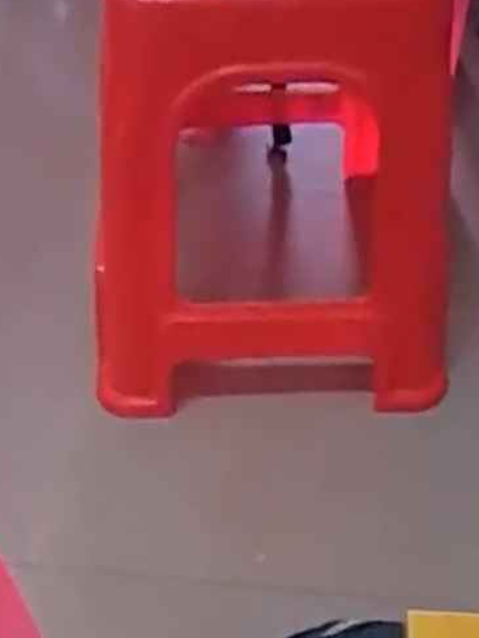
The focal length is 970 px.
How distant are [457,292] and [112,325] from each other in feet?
1.63

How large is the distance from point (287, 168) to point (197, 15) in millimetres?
567

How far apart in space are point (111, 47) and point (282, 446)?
48.3 cm

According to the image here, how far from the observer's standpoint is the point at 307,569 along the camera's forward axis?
0.97 m

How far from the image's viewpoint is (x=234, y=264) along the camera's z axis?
150.4 cm

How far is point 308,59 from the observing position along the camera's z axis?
2.612 ft

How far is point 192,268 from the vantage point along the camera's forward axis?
155.3 cm

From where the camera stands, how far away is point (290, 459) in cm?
108.1

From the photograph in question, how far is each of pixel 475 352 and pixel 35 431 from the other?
3.517 ft

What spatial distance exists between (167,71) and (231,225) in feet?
2.23

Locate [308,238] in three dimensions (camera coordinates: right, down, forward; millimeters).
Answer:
(95, -109, 1377)

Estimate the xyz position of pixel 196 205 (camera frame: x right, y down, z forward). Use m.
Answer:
(-0.065, -0.166, 1.478)

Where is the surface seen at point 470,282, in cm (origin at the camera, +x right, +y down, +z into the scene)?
(29.4, -4.4, 127.1)

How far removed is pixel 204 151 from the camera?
55.38 inches

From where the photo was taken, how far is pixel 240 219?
56.83 inches

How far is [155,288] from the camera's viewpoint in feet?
3.12

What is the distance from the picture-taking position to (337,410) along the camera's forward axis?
108.0cm

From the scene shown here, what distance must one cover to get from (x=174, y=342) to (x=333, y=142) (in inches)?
14.84
